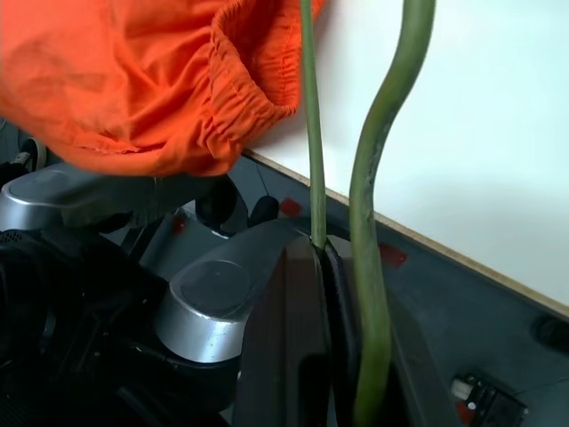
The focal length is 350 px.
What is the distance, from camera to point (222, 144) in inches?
6.53

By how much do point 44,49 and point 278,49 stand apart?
0.460 ft

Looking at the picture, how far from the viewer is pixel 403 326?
65 millimetres

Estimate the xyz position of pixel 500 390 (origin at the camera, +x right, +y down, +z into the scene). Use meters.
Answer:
(0.465, 0.373, 0.730)

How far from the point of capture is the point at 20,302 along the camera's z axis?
229 mm

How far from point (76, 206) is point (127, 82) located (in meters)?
0.237

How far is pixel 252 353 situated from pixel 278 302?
0.036ft

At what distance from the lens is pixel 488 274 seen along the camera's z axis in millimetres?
128

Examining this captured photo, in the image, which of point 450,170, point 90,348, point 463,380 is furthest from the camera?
point 463,380

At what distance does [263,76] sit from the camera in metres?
0.161

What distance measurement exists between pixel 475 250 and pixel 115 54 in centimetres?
19.2

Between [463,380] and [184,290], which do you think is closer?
[184,290]

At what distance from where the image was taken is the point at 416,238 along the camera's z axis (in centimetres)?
13.3

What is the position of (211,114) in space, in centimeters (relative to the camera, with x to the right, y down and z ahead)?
(-3.2, -4.5, 16.0)

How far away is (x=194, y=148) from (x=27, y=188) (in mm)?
279

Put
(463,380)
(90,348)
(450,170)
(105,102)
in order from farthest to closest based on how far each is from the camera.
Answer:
(463,380), (90,348), (105,102), (450,170)

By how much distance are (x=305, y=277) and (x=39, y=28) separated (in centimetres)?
22.6

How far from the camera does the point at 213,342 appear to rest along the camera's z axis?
245 mm

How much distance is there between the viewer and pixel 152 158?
17.6cm

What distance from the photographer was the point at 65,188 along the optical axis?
360 millimetres

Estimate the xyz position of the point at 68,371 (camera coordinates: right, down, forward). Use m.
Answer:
(-0.148, 0.110, 0.242)

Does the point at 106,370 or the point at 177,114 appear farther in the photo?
the point at 106,370
